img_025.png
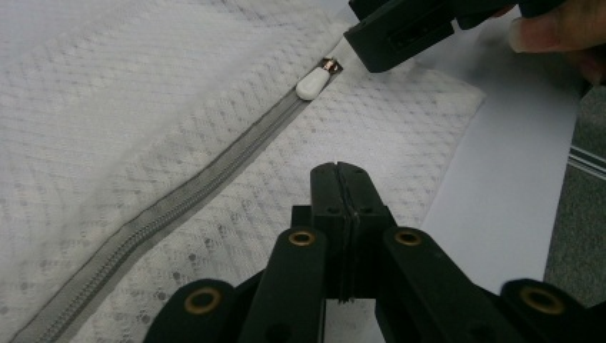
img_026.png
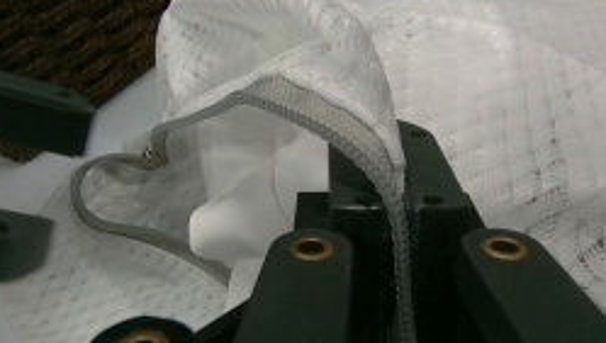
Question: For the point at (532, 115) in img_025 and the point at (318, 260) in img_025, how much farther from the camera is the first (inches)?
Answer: approx. 3 inches

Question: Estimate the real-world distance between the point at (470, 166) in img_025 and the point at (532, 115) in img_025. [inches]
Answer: approx. 2 inches

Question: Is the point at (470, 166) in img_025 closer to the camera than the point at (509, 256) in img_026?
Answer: no

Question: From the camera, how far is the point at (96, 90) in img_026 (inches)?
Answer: approx. 12 inches

